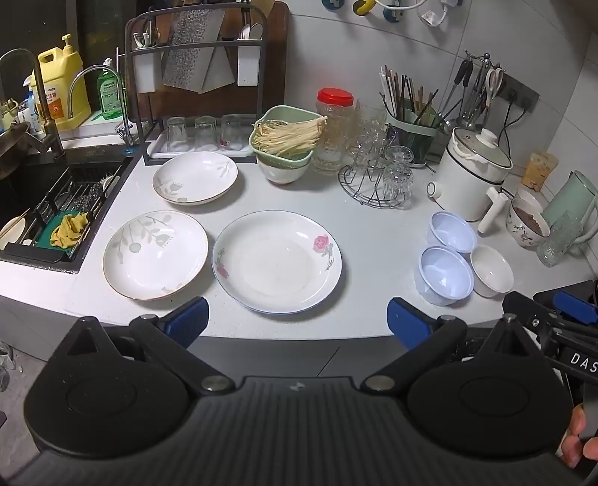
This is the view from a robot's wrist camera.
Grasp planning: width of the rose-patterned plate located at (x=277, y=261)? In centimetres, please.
roughly 19.8 centimetres

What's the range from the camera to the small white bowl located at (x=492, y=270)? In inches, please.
roughly 19.2 inches

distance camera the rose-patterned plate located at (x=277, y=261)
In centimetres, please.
roughly 45.1 centimetres

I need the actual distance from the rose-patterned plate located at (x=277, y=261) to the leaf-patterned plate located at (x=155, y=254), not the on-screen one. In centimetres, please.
roughly 20.8 centimetres

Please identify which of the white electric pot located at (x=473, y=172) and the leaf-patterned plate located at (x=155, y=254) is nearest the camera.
the leaf-patterned plate

